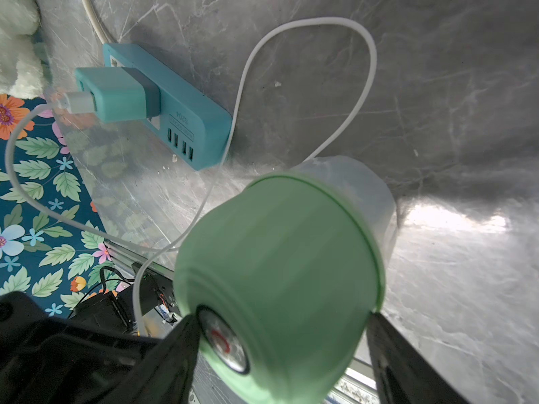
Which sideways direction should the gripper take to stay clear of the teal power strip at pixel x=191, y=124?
Right.
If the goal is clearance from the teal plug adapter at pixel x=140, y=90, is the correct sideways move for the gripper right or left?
Right.
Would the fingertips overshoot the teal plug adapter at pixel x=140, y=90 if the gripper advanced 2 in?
No.
